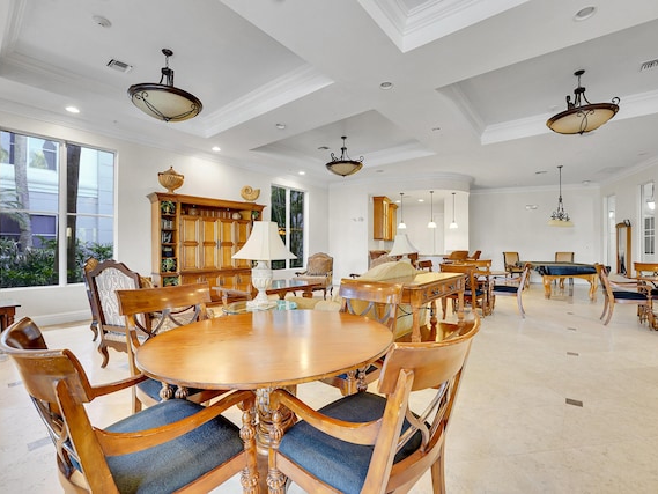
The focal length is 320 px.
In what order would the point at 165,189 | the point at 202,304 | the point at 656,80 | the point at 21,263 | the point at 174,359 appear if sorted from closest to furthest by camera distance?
the point at 174,359, the point at 202,304, the point at 656,80, the point at 21,263, the point at 165,189

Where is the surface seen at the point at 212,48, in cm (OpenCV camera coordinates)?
(-123, -212, 342)

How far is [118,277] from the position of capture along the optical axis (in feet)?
9.43

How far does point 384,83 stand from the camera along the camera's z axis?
351 cm

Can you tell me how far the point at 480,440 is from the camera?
1845 mm

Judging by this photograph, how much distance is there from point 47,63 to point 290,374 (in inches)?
191

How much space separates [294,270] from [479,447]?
646 centimetres

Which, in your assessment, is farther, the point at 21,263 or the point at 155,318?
the point at 21,263

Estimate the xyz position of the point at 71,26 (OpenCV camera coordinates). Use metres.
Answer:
(-2.44, -2.10, 3.11)

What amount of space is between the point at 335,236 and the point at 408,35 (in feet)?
21.1

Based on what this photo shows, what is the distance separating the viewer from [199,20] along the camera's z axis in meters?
2.98

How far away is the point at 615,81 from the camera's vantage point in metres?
3.79

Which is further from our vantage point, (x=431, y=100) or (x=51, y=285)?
(x=51, y=285)

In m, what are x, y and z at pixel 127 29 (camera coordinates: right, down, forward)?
(-1.93, -2.09, 3.13)

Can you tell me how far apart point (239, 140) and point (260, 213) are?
5.71ft

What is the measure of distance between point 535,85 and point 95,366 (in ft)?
19.1

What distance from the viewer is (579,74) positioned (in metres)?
3.64

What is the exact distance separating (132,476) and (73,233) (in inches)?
202

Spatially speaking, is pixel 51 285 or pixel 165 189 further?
pixel 165 189

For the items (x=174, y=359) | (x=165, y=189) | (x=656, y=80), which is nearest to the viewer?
(x=174, y=359)

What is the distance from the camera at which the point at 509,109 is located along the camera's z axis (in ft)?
15.4

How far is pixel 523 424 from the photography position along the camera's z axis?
78.5 inches

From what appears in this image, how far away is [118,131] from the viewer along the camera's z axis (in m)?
5.08
